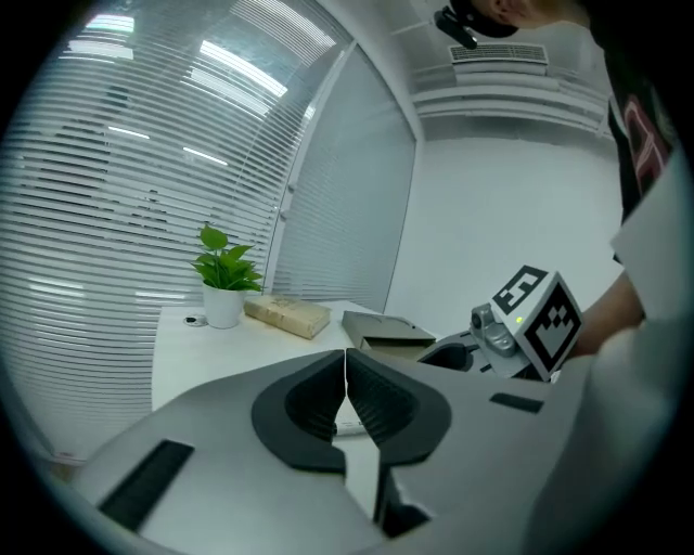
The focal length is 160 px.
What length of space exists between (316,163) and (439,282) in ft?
4.113

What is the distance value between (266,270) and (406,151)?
5.040 feet

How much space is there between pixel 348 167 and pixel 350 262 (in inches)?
20.00

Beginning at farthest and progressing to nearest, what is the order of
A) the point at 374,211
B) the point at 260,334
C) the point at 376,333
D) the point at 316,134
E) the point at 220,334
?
the point at 374,211 > the point at 316,134 > the point at 376,333 > the point at 260,334 > the point at 220,334

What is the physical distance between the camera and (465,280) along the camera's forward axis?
46.26 inches

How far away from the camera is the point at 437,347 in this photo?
0.167 m

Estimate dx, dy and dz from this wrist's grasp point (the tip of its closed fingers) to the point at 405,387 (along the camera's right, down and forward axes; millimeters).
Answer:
(17, -5, -50)

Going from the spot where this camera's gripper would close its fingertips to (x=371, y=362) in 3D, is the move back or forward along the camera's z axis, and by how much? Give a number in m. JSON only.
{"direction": "back", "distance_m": 0.024}

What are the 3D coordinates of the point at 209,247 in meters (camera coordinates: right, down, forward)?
(-0.267, -0.053, 0.265)

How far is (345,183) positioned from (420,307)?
1.130 meters

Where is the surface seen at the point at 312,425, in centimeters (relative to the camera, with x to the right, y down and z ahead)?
(-1.8, 8.1, 6.8)

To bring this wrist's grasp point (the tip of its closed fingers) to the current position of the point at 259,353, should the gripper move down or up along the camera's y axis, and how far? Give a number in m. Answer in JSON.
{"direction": "down", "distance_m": 0.098}

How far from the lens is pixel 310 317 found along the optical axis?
419mm

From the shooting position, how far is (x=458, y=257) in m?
1.215

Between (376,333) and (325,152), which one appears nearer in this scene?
(376,333)

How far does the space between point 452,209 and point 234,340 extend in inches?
66.60

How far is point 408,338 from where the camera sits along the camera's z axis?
0.404m

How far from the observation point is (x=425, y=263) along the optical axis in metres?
1.332

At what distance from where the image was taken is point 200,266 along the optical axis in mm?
279

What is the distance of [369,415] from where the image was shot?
7.9 cm

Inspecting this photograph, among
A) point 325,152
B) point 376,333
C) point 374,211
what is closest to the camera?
point 376,333

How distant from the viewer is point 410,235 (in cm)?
140.7

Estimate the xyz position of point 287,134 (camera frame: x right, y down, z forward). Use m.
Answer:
(-0.210, -0.505, 0.464)

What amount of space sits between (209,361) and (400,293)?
1.388 meters

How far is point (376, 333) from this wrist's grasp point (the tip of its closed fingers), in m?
0.314

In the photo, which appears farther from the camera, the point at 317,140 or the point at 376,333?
the point at 317,140

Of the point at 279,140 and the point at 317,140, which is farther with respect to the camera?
the point at 317,140
